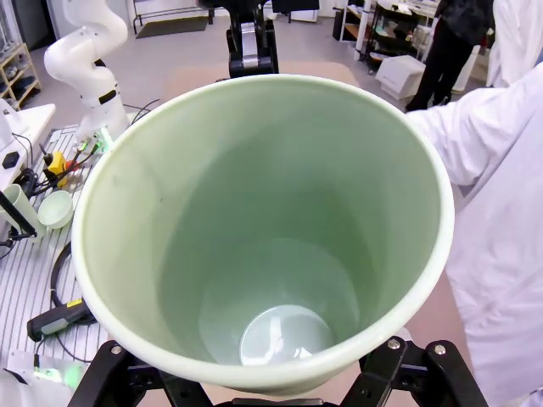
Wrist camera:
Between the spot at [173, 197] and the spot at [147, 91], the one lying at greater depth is the spot at [147, 91].
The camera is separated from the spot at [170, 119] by 11.0 centimetres.
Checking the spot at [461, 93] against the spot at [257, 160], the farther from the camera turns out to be the spot at [461, 93].
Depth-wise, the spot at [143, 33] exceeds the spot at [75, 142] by 235.6 centimetres.
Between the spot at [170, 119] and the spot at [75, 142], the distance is 102.3 centimetres.
